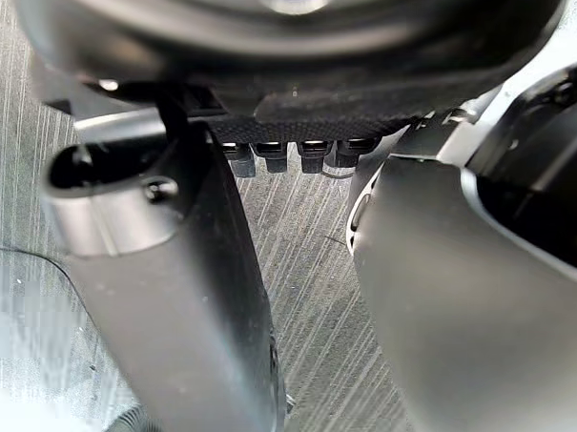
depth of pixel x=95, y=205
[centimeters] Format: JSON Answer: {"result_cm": 4.1}
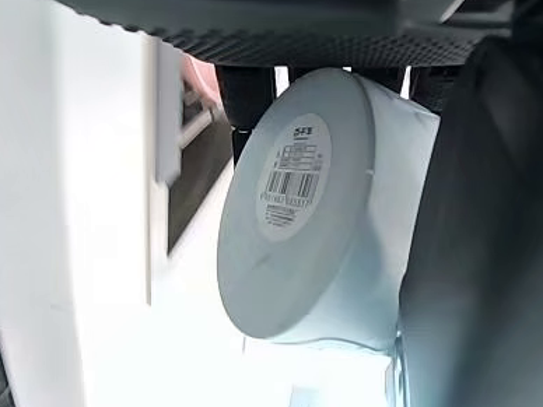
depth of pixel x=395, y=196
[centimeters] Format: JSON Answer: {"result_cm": 8.1}
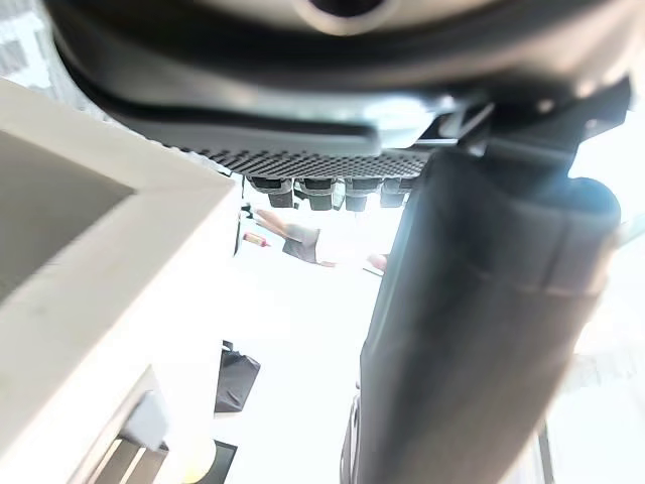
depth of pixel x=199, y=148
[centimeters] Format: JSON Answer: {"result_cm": 6.1}
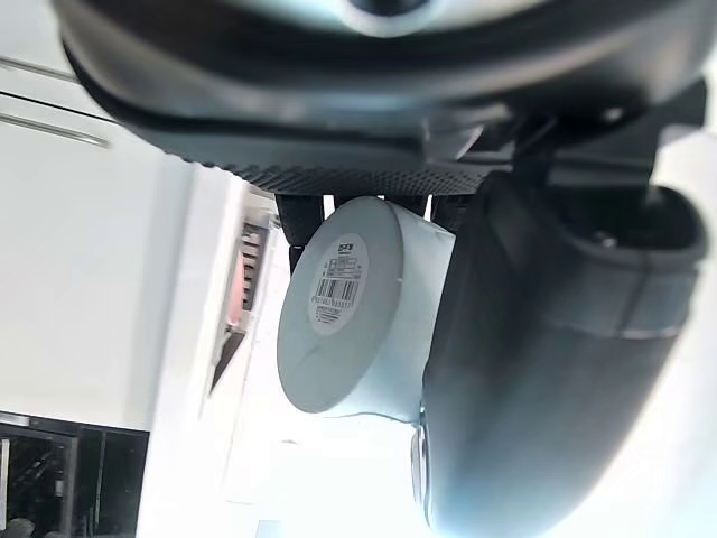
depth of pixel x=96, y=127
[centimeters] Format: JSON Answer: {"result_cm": 38.1}
